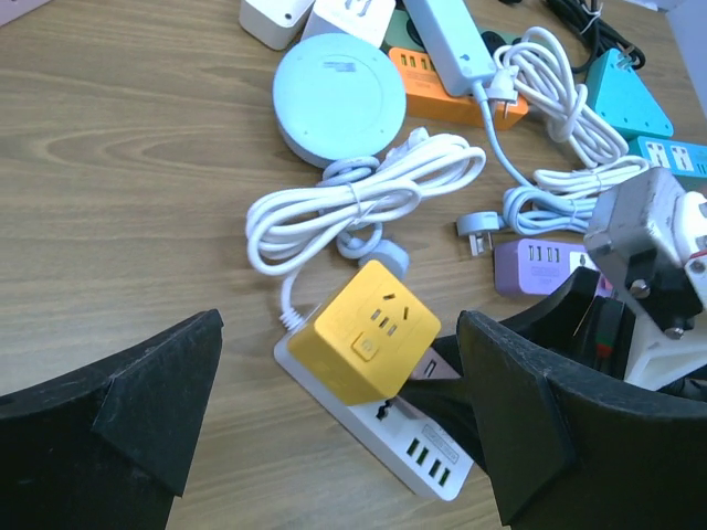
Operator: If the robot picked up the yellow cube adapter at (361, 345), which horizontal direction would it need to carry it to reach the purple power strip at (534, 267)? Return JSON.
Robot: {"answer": "right"}
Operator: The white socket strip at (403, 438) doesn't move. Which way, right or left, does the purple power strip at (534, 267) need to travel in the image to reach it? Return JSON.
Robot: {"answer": "left"}
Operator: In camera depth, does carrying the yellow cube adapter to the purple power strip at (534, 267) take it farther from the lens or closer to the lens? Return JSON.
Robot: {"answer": "farther"}
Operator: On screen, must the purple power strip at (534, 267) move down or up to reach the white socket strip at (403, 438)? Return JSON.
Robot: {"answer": "down"}
